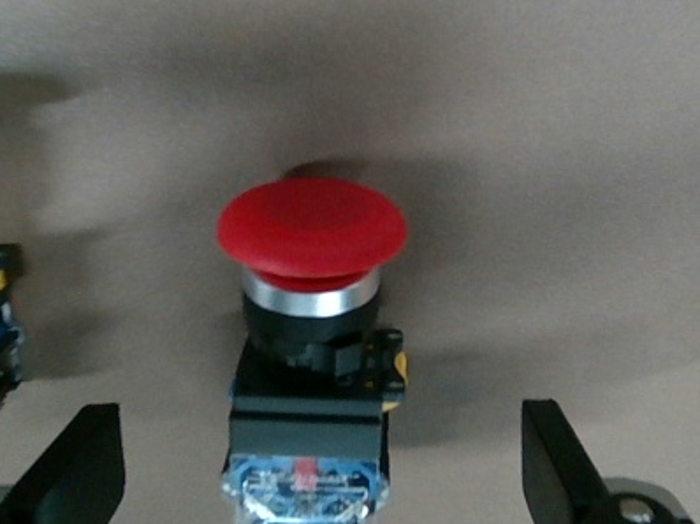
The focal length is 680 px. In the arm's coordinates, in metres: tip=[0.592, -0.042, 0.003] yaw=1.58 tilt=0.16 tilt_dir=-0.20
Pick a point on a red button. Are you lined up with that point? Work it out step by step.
Red button: at (310, 340)
Going straight down, the gripper lands at: (321, 413)
Error right in the image ≈ -0.001 m
Error up in the image ≈ 0.028 m
Image right, in the arm's axes = (cos(yaw), sin(yaw)) = (cos(1.58), sin(1.58)) = (-0.009, 1.000)
Image up, in the arm's axes = (-sin(yaw), cos(yaw)) = (-1.000, -0.009)
Move = error right × image right + error up × image up = -0.001 × (-0.009, 1.000) + 0.028 × (-1.000, -0.009) = (-0.028, -0.001) m
Goal = tip + move = (0.592, -0.042) + (-0.028, -0.001) = (0.564, -0.043) m
Distance to move = √((-0.028)² + (-0.001)²) = 0.028 m
Lined up (within 0.02 m)? 0.028 ≥ 0.02, so no
